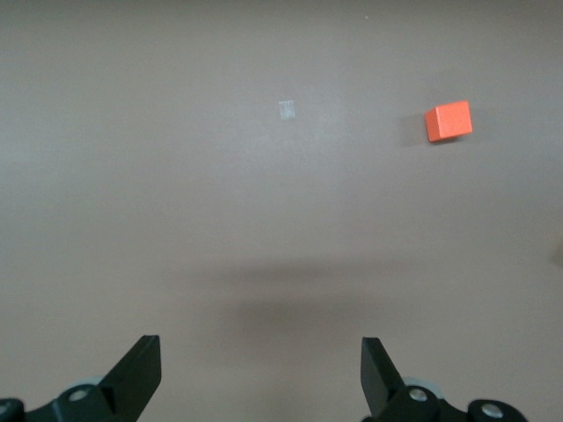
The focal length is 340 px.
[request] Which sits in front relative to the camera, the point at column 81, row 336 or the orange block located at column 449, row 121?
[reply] orange block located at column 449, row 121
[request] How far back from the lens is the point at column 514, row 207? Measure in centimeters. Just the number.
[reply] 56.6
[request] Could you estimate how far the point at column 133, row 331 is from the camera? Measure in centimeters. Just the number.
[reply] 61.5
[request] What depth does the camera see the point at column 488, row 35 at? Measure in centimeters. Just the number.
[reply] 54.3
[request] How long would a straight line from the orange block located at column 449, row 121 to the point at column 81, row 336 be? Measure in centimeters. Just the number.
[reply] 73.2
